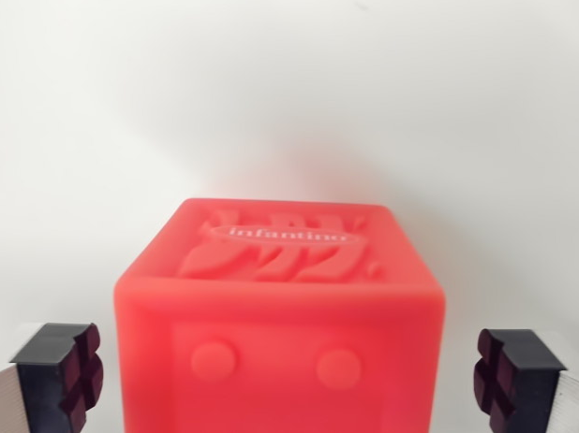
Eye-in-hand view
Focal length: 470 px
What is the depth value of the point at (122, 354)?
0.080 m.
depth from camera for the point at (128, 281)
0.078 m.
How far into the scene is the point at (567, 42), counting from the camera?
0.113 m.
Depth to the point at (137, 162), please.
0.123 m.
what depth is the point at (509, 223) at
0.126 m.
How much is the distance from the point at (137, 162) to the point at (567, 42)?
0.110 m.
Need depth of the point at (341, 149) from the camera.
0.121 m.
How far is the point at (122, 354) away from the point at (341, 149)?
0.071 m.
